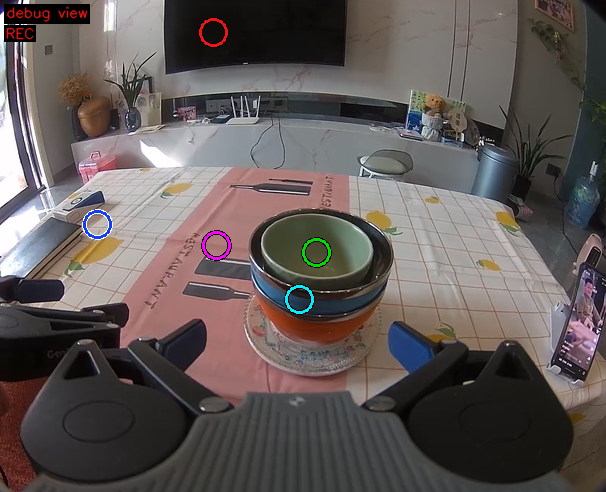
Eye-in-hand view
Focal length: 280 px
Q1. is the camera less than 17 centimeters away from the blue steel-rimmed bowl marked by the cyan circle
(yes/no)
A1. No.

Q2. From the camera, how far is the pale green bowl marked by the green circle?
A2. Approximately 28.6 centimeters.

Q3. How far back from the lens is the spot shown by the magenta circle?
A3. Approximately 43.1 centimeters.

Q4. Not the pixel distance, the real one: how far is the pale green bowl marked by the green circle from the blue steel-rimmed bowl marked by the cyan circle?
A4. Approximately 8.6 centimeters.

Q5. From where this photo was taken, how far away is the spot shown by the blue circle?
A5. Approximately 48.2 centimeters.

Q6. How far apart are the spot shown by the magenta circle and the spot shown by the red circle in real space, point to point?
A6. Approximately 172.2 centimeters.

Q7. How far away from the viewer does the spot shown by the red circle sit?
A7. Approximately 133.5 centimeters.

